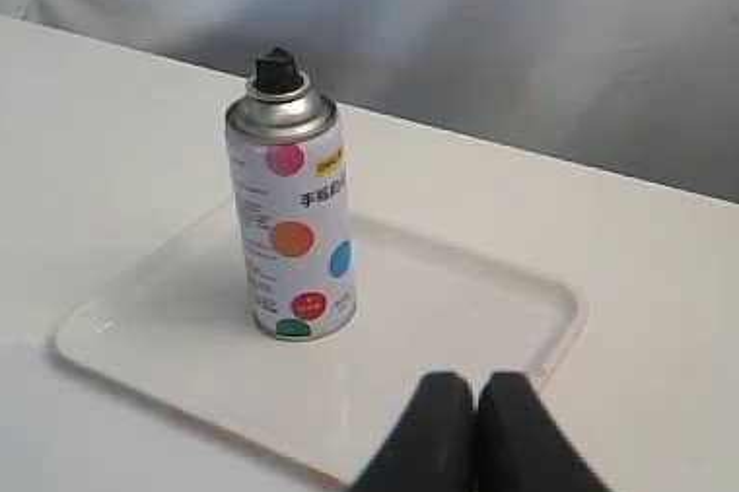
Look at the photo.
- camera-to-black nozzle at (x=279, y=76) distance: 46.5 cm.
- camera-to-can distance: 46.0 cm.
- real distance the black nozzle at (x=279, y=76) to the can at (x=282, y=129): 2.6 cm.
